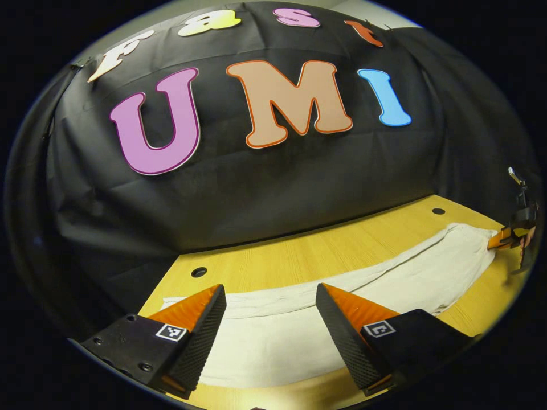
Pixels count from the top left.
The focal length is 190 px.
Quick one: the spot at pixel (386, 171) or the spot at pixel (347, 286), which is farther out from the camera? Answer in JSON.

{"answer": "spot at pixel (386, 171)"}

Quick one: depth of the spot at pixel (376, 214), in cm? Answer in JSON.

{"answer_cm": 56.0}

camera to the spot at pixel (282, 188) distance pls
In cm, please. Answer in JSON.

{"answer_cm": 48.5}

